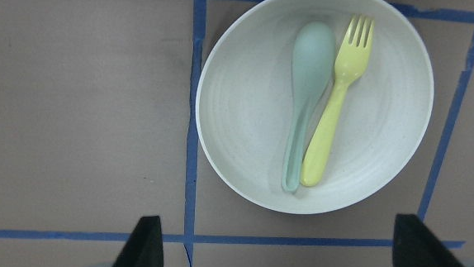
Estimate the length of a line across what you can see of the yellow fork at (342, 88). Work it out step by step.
Real size: about 15.6 cm
Edge pixels: (310, 186), (366, 17)
Size in the image = sqrt((366 - 310)^2 + (186 - 17)^2) = 178 px
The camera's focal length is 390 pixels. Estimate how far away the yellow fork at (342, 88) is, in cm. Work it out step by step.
Distance from the camera = focal length * real size / size in the image = 390 * 15.6 / 178 = 34.2 cm
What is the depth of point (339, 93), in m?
0.33
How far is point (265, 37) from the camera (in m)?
0.32
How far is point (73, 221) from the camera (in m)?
0.37
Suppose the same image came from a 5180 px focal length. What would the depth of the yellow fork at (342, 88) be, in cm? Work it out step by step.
Distance from the camera = focal length * real size / size in the image = 5180 * 15.6 / 178 = 454.0 cm
